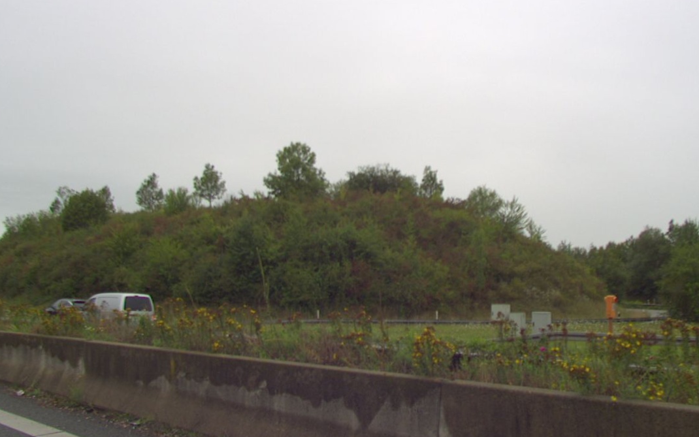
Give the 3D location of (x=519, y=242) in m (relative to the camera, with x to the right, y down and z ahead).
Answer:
(19.44, 2.62, 74.94)

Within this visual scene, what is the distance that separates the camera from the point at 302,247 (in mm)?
59495

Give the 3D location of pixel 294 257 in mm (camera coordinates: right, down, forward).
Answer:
(-5021, 3394, 58721)

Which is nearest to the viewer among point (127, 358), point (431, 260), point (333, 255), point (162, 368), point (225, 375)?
point (225, 375)

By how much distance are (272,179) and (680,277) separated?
46.8 metres

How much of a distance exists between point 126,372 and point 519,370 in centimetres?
485

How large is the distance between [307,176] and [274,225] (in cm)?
1103

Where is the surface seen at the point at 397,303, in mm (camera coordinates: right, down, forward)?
(4211, 7303, 57137)

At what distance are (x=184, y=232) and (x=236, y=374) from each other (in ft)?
213

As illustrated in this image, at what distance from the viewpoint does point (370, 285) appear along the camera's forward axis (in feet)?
188

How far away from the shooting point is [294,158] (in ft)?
259

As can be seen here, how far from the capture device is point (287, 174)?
3003 inches

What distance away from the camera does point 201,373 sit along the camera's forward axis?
21.8 ft

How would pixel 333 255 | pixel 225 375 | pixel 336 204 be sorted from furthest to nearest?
pixel 336 204 → pixel 333 255 → pixel 225 375

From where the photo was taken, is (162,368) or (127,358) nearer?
(162,368)

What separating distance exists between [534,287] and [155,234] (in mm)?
41313

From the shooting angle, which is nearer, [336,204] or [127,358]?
[127,358]

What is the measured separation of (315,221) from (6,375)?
58.6 metres

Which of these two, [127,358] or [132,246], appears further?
[132,246]

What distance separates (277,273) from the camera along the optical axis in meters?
57.3

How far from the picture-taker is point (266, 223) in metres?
67.6

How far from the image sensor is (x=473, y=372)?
527cm

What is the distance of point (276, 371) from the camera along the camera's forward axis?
579 cm
